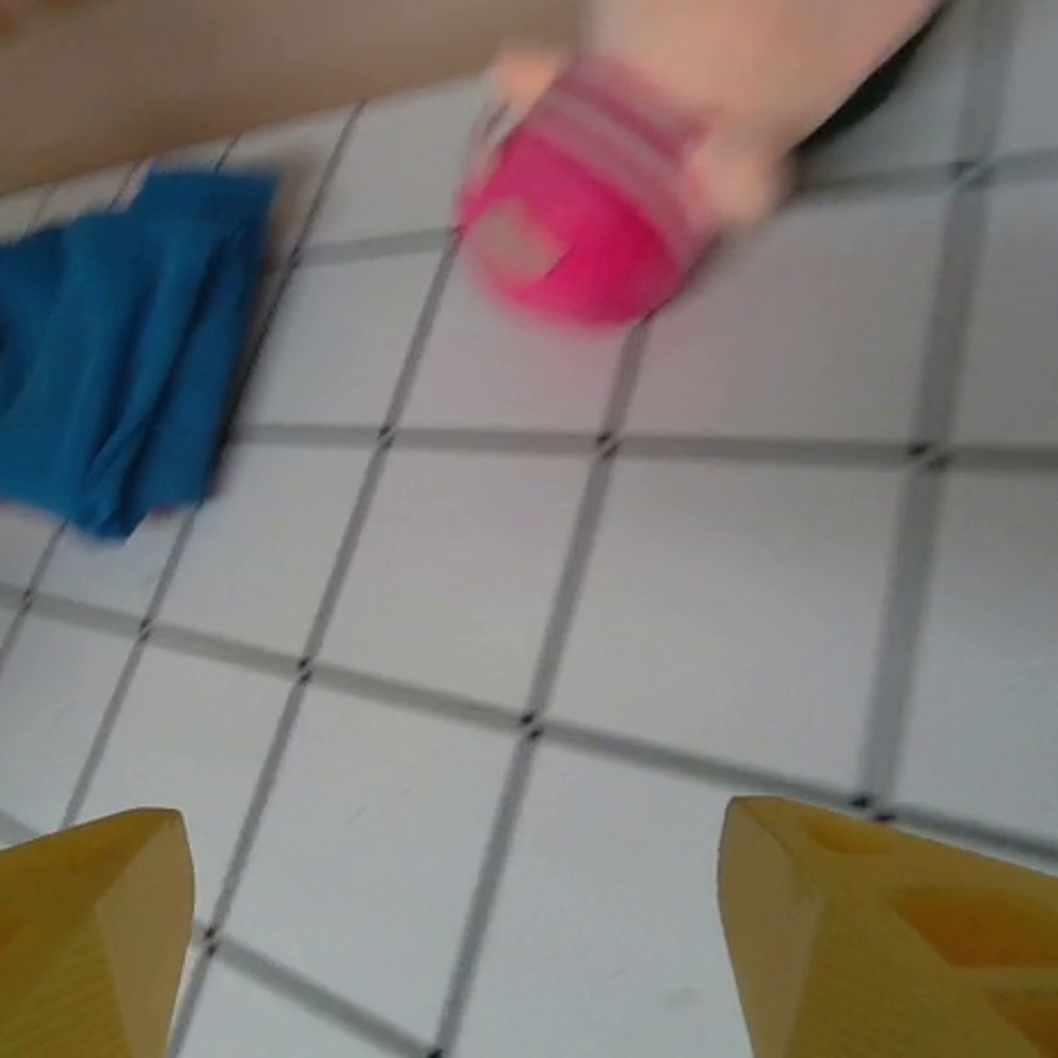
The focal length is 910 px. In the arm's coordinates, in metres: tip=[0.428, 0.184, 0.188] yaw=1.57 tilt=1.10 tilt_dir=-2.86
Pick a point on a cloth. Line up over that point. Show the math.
Cloth: at (119, 314)
Spot straight below the gripper: (797, 977)
Gap right in the image ≈ -0.218 m
Gap up in the image ≈ 0.274 m
Image right, in the arm's axes = (cos(yaw), sin(yaw)) = (cos(1.57), sin(1.57)) = (0.001, 1.000)
Image up, in the arm's axes = (-sin(yaw), cos(yaw)) = (-1.000, 0.001)
Move = gap right × image right + gap up × image up = -0.218 × (0.001, 1.000) + 0.274 × (-1.000, 0.001) = (-0.274, -0.218) m
Goal = tip + move = (0.428, 0.184) + (-0.274, -0.218) = (0.154, -0.034) m
Distance to move = √((-0.274)² + (-0.218)²) = 0.350 m
Lined up to begin with (within 0.02 m)? 0.350 ≥ 0.02, so no
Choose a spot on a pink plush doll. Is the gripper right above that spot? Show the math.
Pink plush doll: at (656, 138)
Spot straight below the gripper: (797, 977)
Gap right in the image ≈ 0.023 m, ignoring height (the point only appears left of the landing spot because of the viewpoint)
Gap up in the image ≈ 0.221 m
Image right, in the arm's axes = (cos(yaw), sin(yaw)) = (cos(1.57), sin(1.57)) = (0.001, 1.000)
Image up, in the arm's axes = (-sin(yaw), cos(yaw)) = (-1.000, 0.001)
Move = gap right × image right + gap up × image up = 0.023 × (0.001, 1.000) + 0.221 × (-1.000, 0.001) = (-0.221, 0.023) m
Goal = tip + move = (0.428, 0.184) + (-0.221, 0.023) = (0.207, 0.207) m
Distance to move = √((-0.221)² + 0.023²) = 0.222 m
Lined up (within 0.02 m)? 0.222 ≥ 0.02, so no
